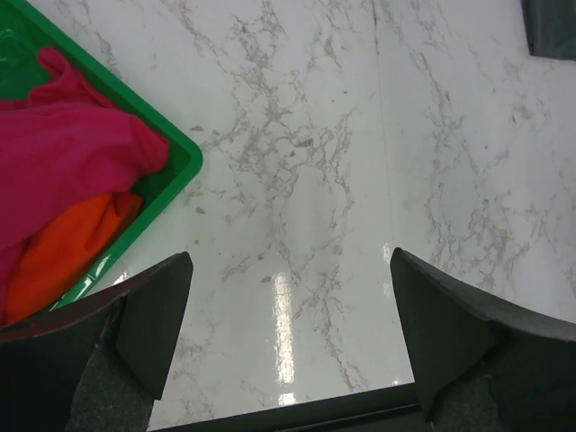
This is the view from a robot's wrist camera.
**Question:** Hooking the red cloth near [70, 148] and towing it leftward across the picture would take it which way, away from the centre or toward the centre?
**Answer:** away from the centre

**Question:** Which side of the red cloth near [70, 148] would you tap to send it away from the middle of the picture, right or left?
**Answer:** right

